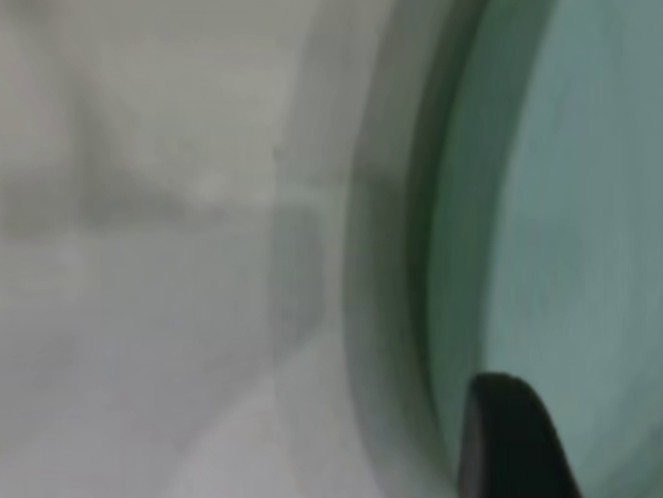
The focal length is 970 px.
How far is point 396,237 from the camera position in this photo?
0.583 feet

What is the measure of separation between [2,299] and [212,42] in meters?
0.04

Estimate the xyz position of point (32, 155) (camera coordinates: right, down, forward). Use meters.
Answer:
(-0.037, -0.012, 0.119)

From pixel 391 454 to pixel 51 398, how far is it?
0.271 ft

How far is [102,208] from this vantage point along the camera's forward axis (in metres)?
0.13

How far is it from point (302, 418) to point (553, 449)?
0.07 metres

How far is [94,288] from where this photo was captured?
131 millimetres

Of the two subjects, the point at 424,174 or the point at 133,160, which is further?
the point at 424,174

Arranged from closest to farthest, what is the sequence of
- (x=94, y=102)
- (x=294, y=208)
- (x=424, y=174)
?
(x=94, y=102) < (x=294, y=208) < (x=424, y=174)

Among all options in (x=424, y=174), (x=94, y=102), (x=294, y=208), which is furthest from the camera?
(x=424, y=174)

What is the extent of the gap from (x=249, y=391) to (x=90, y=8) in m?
0.07

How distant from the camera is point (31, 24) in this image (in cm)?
11.5

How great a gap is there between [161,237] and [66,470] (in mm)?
35

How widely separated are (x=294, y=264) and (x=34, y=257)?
4.9cm

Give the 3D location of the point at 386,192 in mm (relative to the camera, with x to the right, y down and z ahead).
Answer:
(10, -10, 172)

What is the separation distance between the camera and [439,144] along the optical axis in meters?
0.18

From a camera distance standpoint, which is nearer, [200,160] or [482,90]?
[200,160]

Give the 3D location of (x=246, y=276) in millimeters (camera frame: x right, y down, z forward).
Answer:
(-13, 4, 152)

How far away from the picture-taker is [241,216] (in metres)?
0.15

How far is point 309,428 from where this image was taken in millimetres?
174

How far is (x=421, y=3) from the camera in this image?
6.56 inches

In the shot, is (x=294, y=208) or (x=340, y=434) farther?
(x=340, y=434)

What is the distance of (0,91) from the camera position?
0.11 metres
